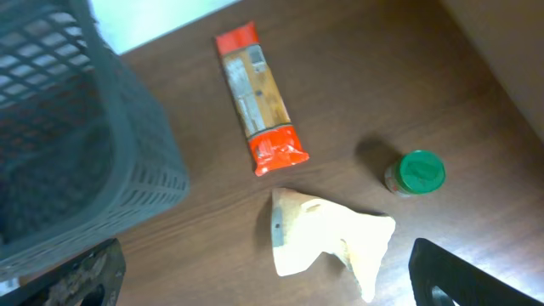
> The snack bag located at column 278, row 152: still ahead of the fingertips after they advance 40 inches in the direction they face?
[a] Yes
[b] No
b
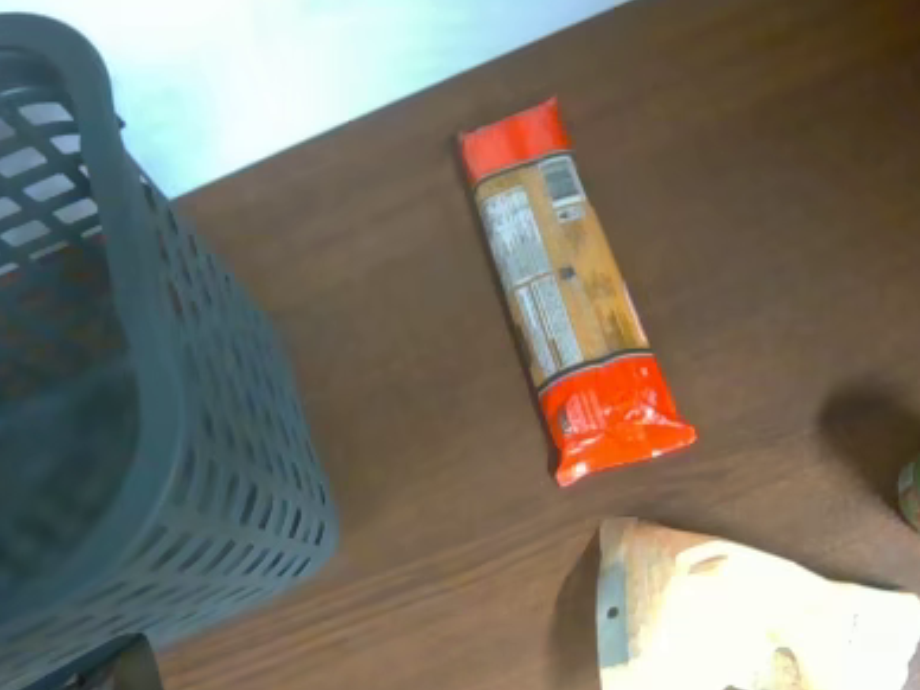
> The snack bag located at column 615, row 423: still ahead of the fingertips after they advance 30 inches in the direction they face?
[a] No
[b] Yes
a
